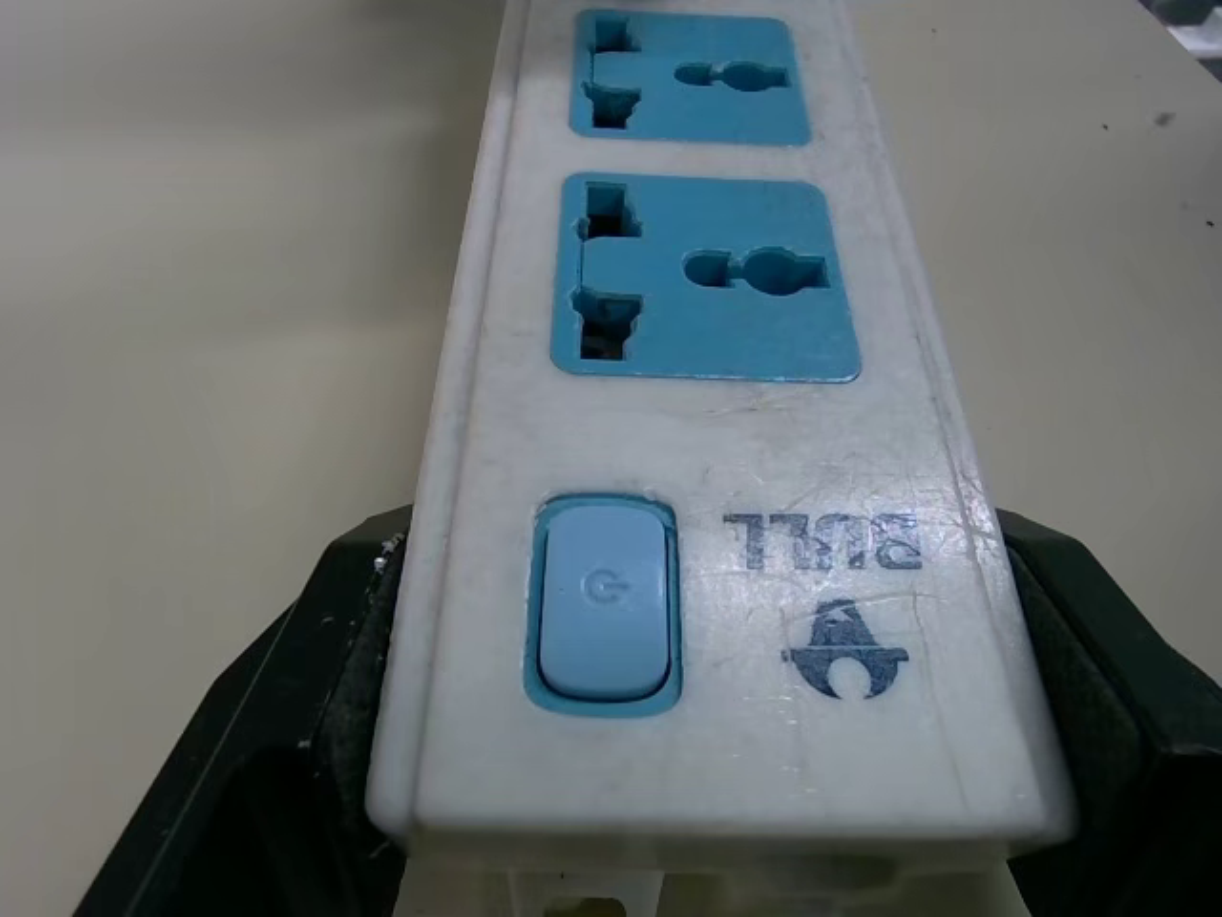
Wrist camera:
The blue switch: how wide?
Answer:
around 11 millimeters
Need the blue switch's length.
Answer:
around 18 millimeters
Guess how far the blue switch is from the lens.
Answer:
around 65 millimeters
